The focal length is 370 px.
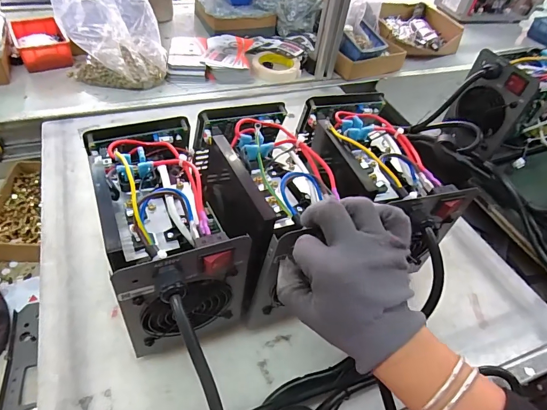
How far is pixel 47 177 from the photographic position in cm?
54.8

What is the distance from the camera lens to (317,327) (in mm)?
288

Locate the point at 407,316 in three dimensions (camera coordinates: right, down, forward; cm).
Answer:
(9.7, 8.1, 27.2)

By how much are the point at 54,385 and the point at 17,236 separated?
0.882 feet

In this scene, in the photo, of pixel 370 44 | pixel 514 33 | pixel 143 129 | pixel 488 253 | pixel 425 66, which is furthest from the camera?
pixel 514 33

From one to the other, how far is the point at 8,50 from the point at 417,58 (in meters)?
0.930

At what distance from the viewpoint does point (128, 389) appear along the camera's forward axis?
36.3 centimetres

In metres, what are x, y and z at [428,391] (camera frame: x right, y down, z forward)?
(0.106, 0.128, 0.258)

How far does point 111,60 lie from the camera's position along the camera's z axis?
0.701m

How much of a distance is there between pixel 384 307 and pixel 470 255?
34.3cm

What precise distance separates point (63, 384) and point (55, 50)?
64.8 cm

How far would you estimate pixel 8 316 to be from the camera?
0.459m

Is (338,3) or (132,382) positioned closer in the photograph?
(132,382)

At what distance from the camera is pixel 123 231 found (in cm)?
33.1

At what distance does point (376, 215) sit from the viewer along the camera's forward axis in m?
0.289

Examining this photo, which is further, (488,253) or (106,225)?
(488,253)

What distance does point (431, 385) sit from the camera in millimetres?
258

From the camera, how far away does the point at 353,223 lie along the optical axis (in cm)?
28.0

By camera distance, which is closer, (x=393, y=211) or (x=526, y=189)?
(x=393, y=211)

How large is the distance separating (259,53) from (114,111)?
0.355 m

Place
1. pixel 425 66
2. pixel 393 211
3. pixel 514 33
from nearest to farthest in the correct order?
1. pixel 393 211
2. pixel 425 66
3. pixel 514 33

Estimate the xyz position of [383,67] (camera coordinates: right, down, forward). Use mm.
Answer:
(256, -321, 871)

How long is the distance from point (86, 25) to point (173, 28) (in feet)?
0.990
